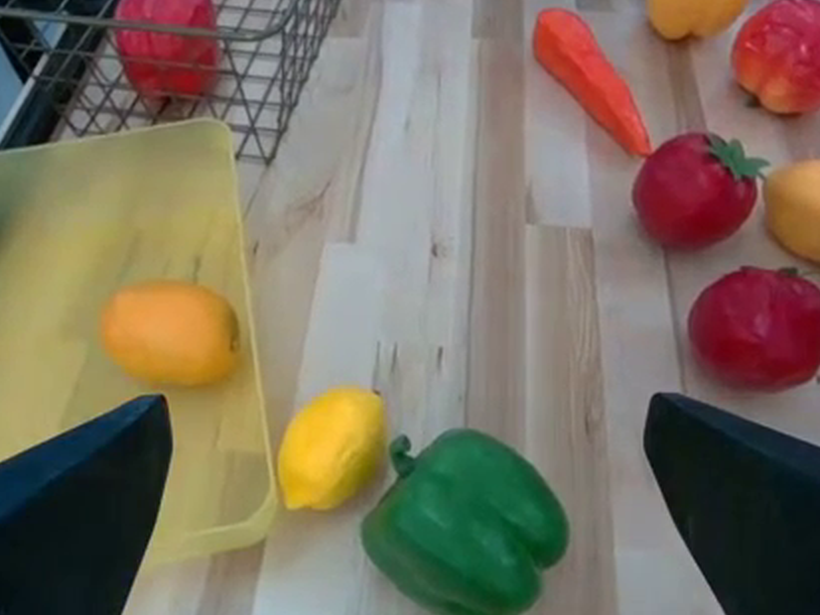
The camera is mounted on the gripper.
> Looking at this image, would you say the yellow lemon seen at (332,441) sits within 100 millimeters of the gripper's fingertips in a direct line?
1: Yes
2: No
2
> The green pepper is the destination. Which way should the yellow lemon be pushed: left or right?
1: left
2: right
2
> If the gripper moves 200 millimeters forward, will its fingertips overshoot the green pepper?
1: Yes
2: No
1
